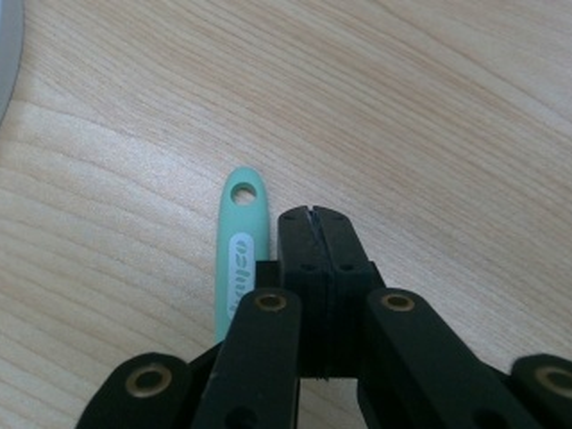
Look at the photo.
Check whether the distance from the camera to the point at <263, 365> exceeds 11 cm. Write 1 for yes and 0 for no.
0
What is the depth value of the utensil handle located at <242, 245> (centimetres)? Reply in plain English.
Along the camera's viewing axis, the utensil handle located at <242, 245> is 11.0 cm out.
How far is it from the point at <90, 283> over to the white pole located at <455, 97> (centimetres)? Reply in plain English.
There isn't a white pole in this view.
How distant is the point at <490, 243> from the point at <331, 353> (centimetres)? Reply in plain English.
The distance separating the point at <331, 353> and the point at <490, 243> is roughly 7.0 cm.
